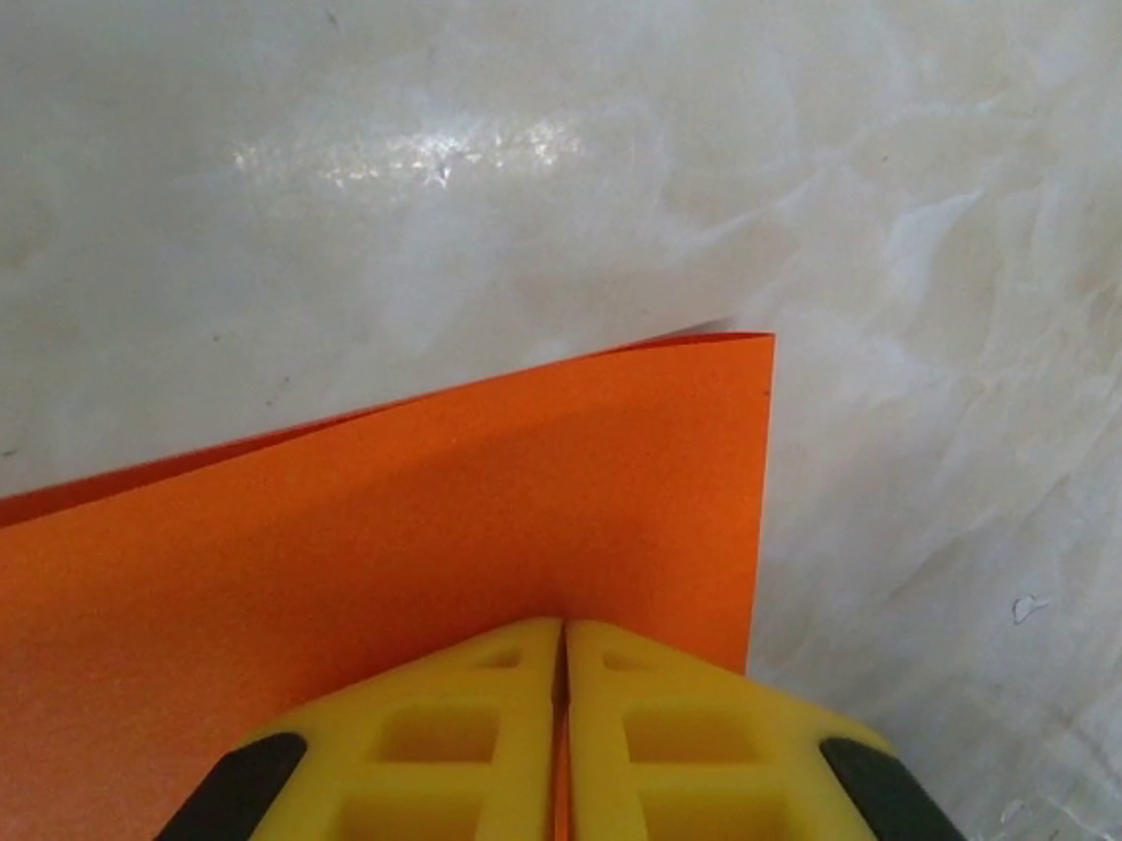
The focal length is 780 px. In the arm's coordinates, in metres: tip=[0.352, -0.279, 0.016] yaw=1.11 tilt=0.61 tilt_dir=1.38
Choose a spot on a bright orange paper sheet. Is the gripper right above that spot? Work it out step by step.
Bright orange paper sheet: pixel (123, 633)
Going straight down, the gripper lands at: (558, 655)
Error right in the picture ≈ -0.044 m
Error up in the picture ≈ 0.019 m
Picture right, in the arm's axes = (cos(yaw), sin(yaw)) = (cos(1.11), sin(1.11)) = (0.445, 0.896)
Picture up, in the arm's axes = (-sin(yaw), cos(yaw)) = (-0.896, 0.445)
Move = error right × picture right + error up × picture up = -0.044 × (0.445, 0.896) + 0.019 × (-0.896, 0.445) = (-0.037, -0.031) m
Target = tip + move = (0.352, -0.279) + (-0.037, -0.031) = (0.315, -0.310) m
Length of the move = √((-0.037)² + (-0.031)²) = 0.048 m
Lined up (within 0.02 m)? 0.048 ≥ 0.02, so no
